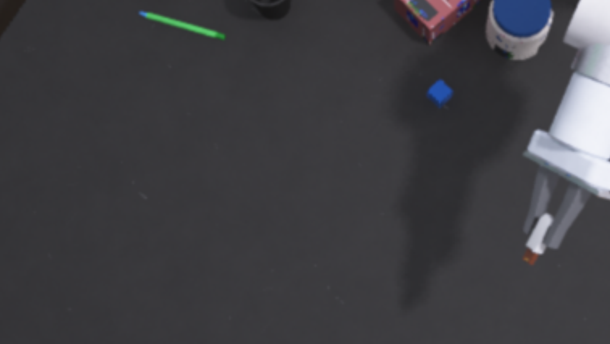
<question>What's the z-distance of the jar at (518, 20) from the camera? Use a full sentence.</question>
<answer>The camera is separated from the jar at (518, 20) by 1.47 metres.</answer>
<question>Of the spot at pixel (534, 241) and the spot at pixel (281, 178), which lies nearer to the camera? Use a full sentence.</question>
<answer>In this photo, of the spot at pixel (534, 241) and the spot at pixel (281, 178), the one closer to the camera is the spot at pixel (534, 241).</answer>
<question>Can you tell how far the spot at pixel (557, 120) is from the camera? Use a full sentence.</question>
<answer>The distance from the camera to the spot at pixel (557, 120) comes out to 1.13 metres.</answer>
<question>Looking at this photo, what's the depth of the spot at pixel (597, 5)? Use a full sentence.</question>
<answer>Looking through the camera, the spot at pixel (597, 5) is about 1.07 metres away.</answer>
